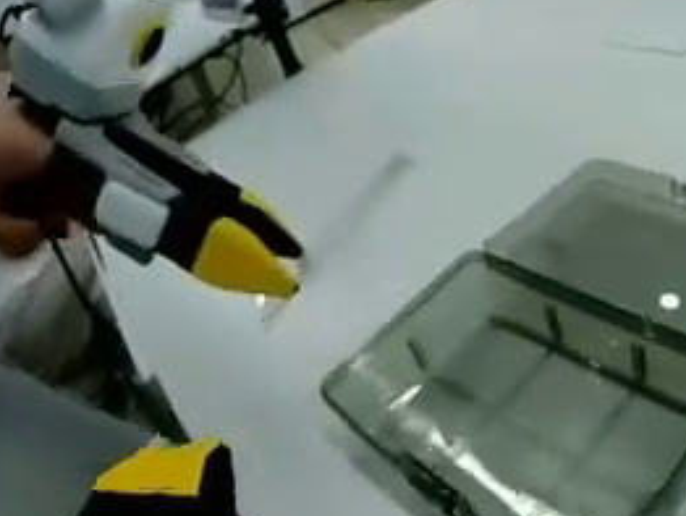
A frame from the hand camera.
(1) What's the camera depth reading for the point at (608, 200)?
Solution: 12.4 in.
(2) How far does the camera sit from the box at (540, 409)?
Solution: 10.2 in.
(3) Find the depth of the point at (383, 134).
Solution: 22.7 in.
